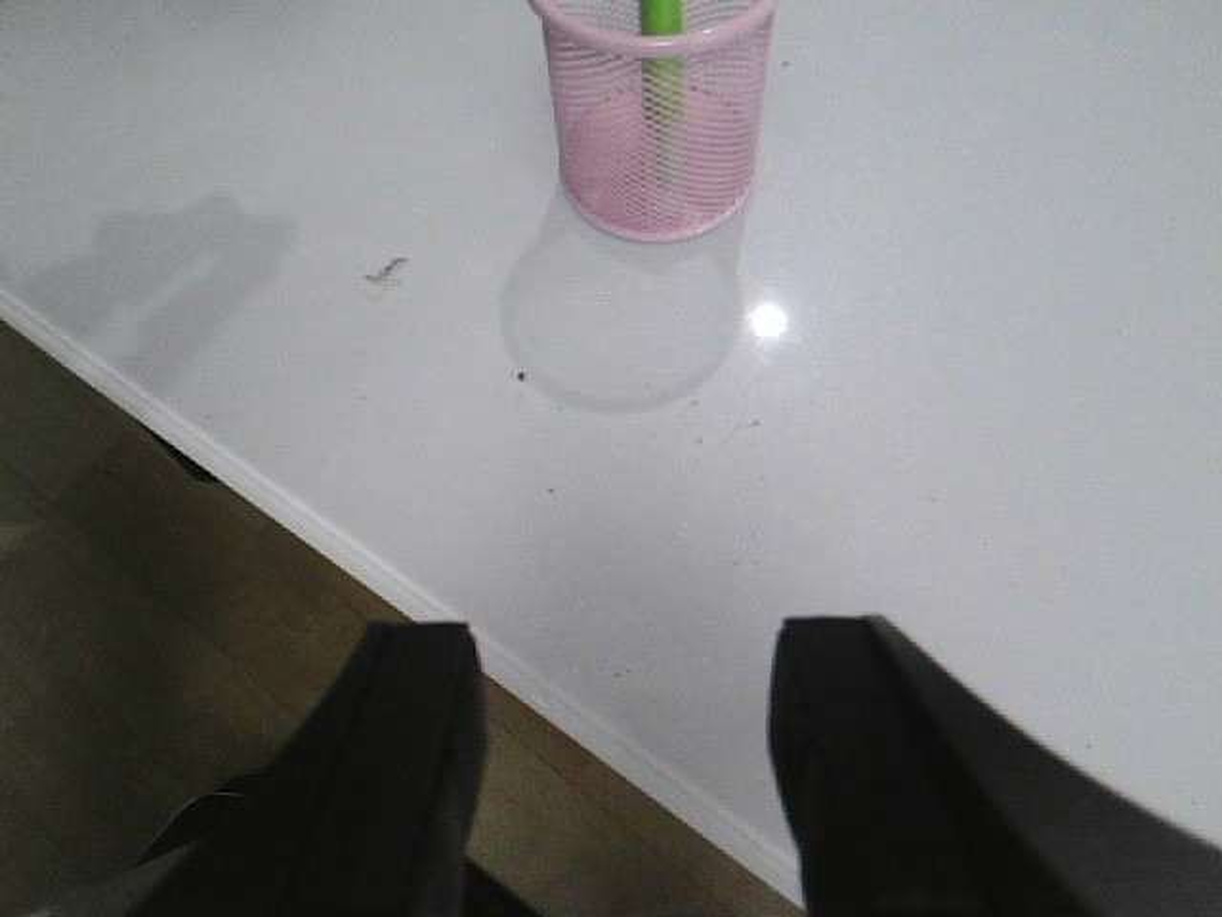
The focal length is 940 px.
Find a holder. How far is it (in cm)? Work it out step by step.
Pixel: (653, 106)
Edge pixels: (556, 121), (758, 121)
Apparent size = 758 - 556 = 202 px
Real size ≈ 7.3 cm
Distance from the camera = focal length × real size / apparent size = 940 × 7.3 / 202 = 34.0 cm
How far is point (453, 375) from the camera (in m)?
0.354
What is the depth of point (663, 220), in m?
0.363
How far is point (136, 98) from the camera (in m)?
0.429
